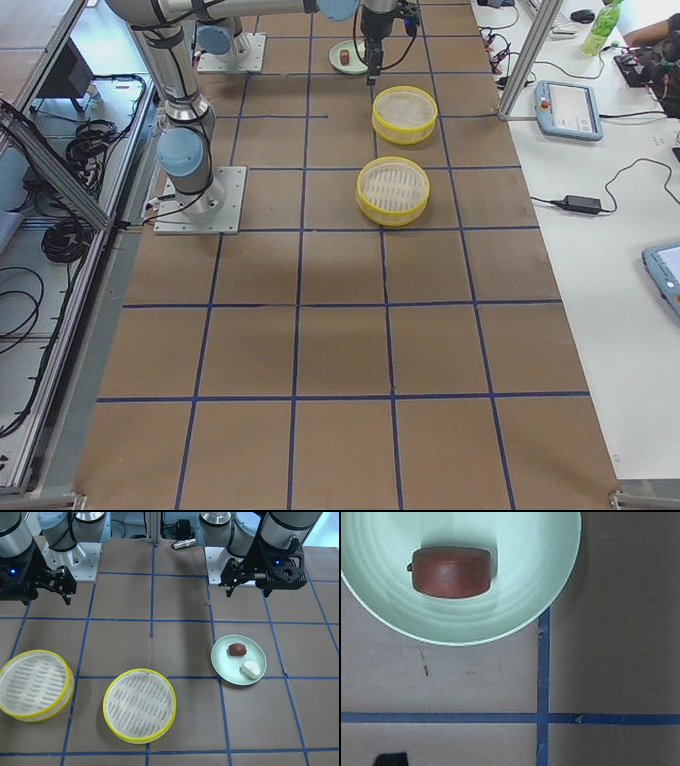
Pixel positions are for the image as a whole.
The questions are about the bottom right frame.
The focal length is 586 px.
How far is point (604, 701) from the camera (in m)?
0.52
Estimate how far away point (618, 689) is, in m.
0.52
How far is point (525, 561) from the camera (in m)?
0.49
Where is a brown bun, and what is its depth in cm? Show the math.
Pixel: (451, 573)
Opposite edges: (412, 572), (490, 572)
Apparent size = 490 - 412 = 78 px
Physical size ≈ 6.2 cm
Distance = focal length · physical size / apparent size = 586 · 6.2 / 78 = 46.6 cm
